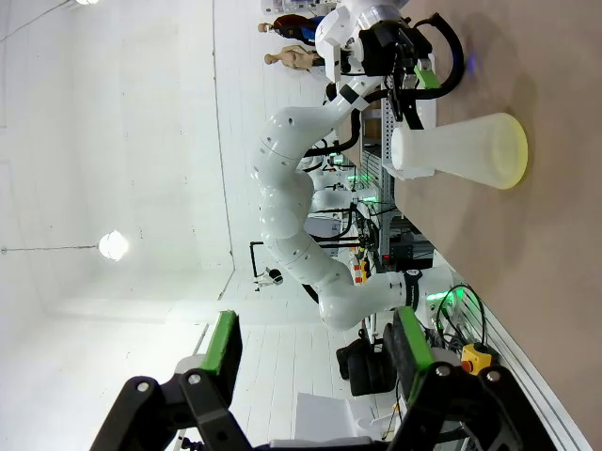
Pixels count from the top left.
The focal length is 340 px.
Q1. Work out how far the spot at pixel (157, 328) is from the camera's viewpoint. Answer in meters. Tell me briefly.
A1. I'd estimate 3.61 meters.

Q2. From where the camera is, is the spot at pixel (73, 185) the more distant one compared to the spot at pixel (542, 74)? True or false?
A2. true

Q3. Report the depth value at the spot at pixel (211, 210). Answer in meters. Tell me briefly.
A3. Close to 4.85 meters.

Q4. Please report the distance between the lens and the spot at pixel (94, 82). Answer in meters. Tell me briefly.
A4. The camera is 3.97 meters from the spot at pixel (94, 82).

Q5. Give me the depth of the spot at pixel (159, 205). Answer in meters. Tell me briefly.
A5. I'd estimate 4.71 meters.

Q6. Report the point-to-point distance between the spot at pixel (211, 210) and the spot at pixel (159, 205). Answer in meters. Tell me briefly.
A6. Looks like 0.80 meters.

Q7. Quick check: how far is the spot at pixel (234, 185) from the spot at pixel (73, 185) (meters)? Tell me briefly.
A7. They're about 2.50 meters apart.

Q8. distance from camera to the spot at pixel (234, 185) (meters)? Tell me briefly.
A8. Estimated at 4.79 meters.

